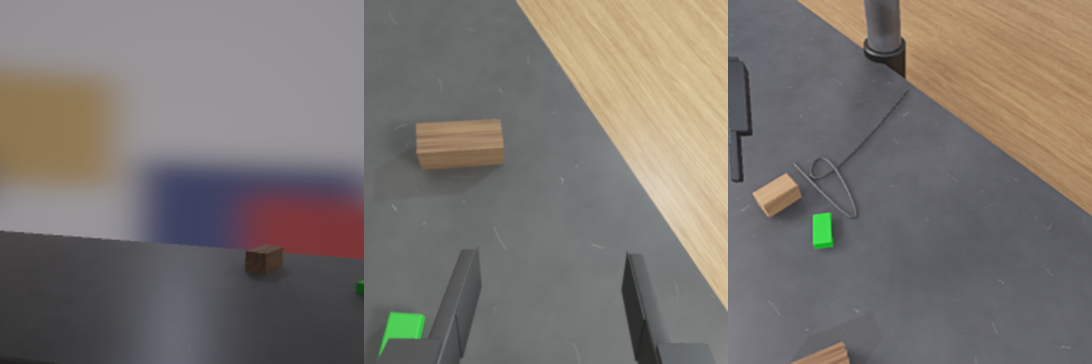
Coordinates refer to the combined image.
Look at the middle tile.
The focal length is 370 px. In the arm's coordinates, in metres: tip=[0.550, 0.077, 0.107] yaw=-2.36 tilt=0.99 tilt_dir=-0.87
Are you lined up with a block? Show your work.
Block: pixel (403, 327)
Spot straight below the gripper: (527, 320)
Offset right in the picture ≈ -0.095 m
Offset up in the picture ≈ -0.010 m
Picture right, in the arm's axes = (cos(yaw), sin(yaw)) = (cos(-2.36), sin(-2.36)) = (-0.710, -0.704)
Picture up, in the arm's axes = (-sin(yaw), cos(yaw)) = (0.704, -0.710)
Move = offset right × picture right + offset up × picture up = -0.095 × (-0.710, -0.704) + (-0.010) × (0.704, -0.710) = (0.060, 0.074) m
Goal = tip + move = (0.550, 0.077) + (0.060, 0.074) = (0.610, 0.151) m
Distance to move = √(0.060² + 0.074²) = 0.095 m
Lined up (within 0.02 m)? 0.095 ≥ 0.02, so no
